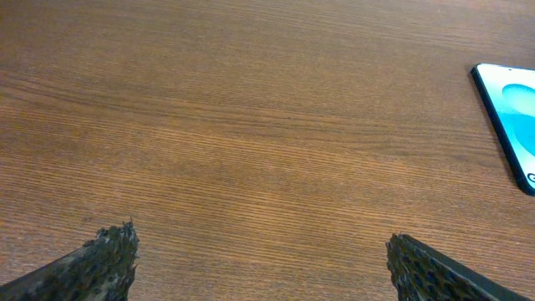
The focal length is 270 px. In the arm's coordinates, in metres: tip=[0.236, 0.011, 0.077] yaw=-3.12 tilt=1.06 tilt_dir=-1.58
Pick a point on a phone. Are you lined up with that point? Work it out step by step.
Phone: pixel (504, 83)
Going straight down, the gripper lands at: (258, 285)
Gap right in the image ~ 0.253 m
Gap up in the image ~ 0.194 m
Image right, in the arm's axes = (cos(yaw), sin(yaw)) = (cos(-3.12), sin(-3.12)) = (-1.000, -0.022)
Image up, in the arm's axes = (-sin(yaw), cos(yaw)) = (0.022, -1.000)
Move = gap right * image right + gap up * image up = 0.253 * (-1.000, -0.022) + 0.194 * (0.022, -1.000) = (-0.249, -0.200) m
Target = tip + move = (0.236, 0.011) + (-0.249, -0.200) = (-0.013, -0.189) m
Distance to move = sqrt((-0.249)**2 + (-0.200)**2) = 0.319 m
Lined up (within 0.02 m)? 0.319 >= 0.02, so no
